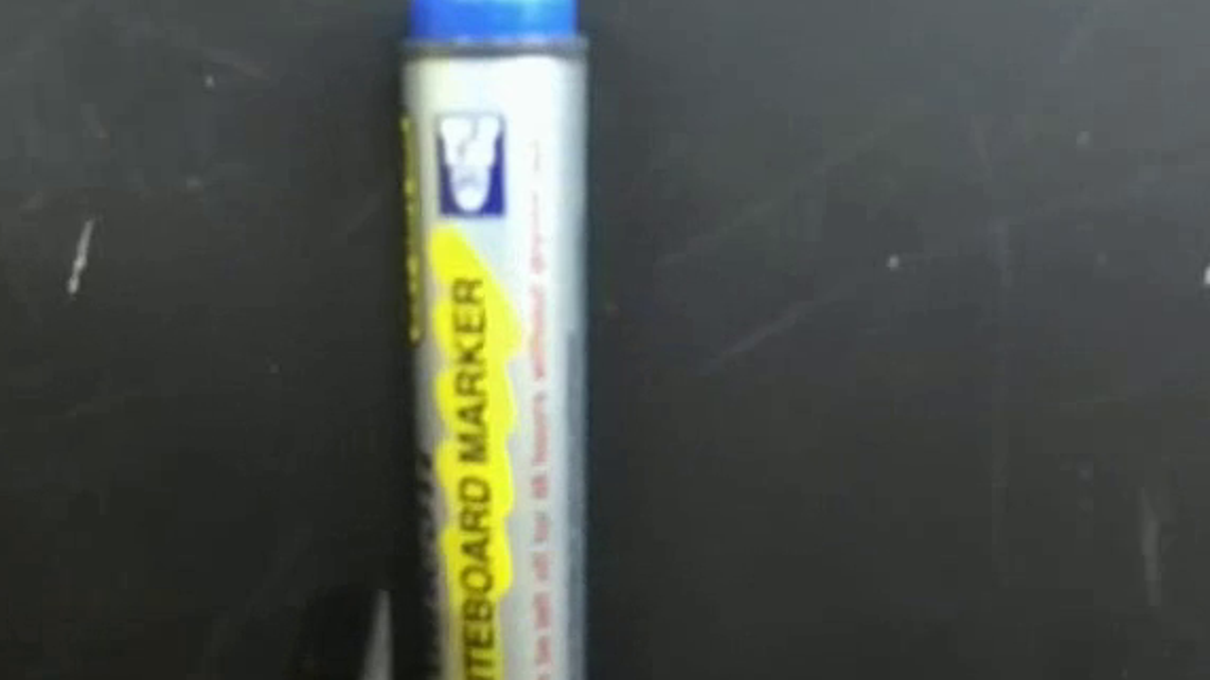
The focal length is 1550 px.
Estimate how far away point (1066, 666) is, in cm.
18.9
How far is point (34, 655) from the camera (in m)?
0.186
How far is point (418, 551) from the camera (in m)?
0.184
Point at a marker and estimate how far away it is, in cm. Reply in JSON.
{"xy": [492, 43], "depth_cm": 15.0}
